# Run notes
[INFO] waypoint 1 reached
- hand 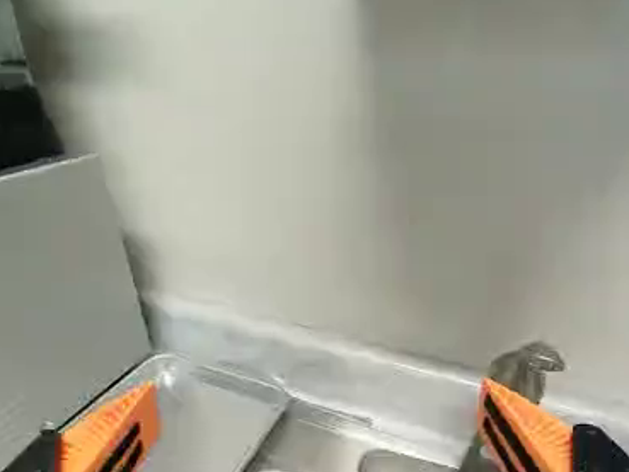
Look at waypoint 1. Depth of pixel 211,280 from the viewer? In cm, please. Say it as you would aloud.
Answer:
fifty-nine centimetres
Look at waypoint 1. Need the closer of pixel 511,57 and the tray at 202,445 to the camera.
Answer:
pixel 511,57
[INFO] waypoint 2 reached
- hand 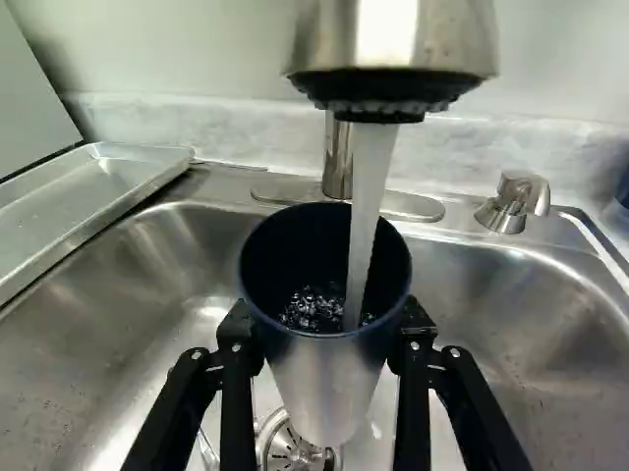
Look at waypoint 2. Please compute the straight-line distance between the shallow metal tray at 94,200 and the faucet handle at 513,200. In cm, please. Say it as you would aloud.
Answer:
fifty-three centimetres
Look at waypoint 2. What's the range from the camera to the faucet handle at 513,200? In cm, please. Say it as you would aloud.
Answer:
twenty-five centimetres
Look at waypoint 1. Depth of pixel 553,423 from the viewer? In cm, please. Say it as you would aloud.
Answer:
fourteen centimetres
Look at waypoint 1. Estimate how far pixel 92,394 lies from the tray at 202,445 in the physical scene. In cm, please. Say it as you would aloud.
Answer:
seventeen centimetres
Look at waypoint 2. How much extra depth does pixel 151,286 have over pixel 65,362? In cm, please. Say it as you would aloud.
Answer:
nine centimetres
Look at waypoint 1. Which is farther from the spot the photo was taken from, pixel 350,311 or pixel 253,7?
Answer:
pixel 350,311
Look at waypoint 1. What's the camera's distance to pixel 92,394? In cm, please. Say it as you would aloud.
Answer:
fifty-one centimetres
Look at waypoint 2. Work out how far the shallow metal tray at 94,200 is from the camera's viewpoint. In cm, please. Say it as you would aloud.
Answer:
thirty-two centimetres
